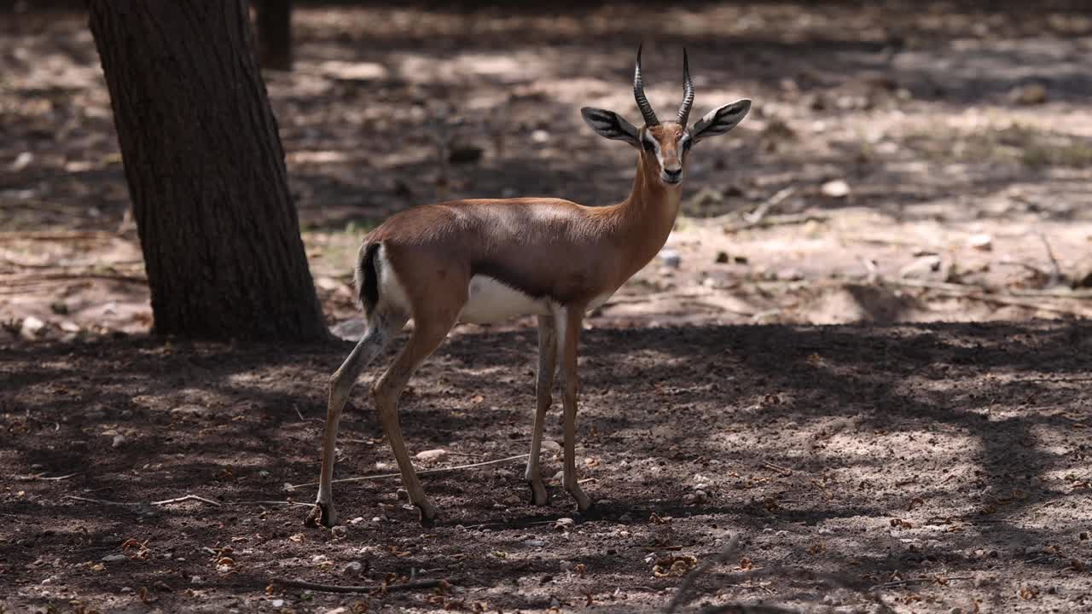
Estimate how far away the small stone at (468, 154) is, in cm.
2253.1
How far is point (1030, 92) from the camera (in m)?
26.406
